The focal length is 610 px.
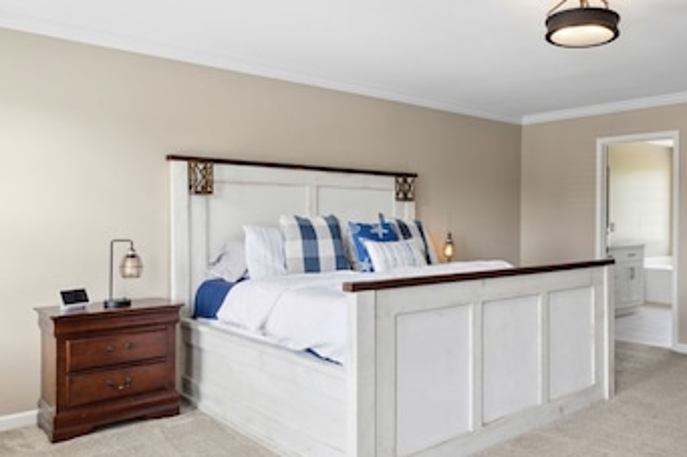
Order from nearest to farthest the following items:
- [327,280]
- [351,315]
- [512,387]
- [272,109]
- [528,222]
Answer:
[351,315], [512,387], [327,280], [272,109], [528,222]

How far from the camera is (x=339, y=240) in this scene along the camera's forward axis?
4.42 metres

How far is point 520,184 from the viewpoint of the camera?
21.1ft

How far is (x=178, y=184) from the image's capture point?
4232 millimetres

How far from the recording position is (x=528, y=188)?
251 inches

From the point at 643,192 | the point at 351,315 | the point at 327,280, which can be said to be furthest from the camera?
the point at 643,192

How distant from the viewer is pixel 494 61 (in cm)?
421

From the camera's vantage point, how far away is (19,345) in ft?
12.5

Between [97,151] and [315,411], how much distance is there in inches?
86.0

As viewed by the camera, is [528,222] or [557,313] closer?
[557,313]

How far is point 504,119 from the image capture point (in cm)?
624

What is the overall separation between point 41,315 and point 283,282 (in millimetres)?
1301

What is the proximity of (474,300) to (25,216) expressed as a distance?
259 cm

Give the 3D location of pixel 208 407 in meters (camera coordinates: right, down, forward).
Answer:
(-0.77, 1.07, 3.85)

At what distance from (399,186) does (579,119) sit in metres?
2.09

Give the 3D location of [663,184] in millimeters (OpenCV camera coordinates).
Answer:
(4622, -641, 8074)

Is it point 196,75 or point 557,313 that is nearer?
point 557,313

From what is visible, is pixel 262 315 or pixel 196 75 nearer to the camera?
pixel 262 315

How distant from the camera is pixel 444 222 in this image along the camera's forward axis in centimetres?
573

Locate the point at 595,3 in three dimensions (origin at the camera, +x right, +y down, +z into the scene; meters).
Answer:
(1.31, -1.18, 2.97)

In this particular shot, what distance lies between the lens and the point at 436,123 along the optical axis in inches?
224

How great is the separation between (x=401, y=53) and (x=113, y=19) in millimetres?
1720

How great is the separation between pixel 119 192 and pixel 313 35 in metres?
1.55
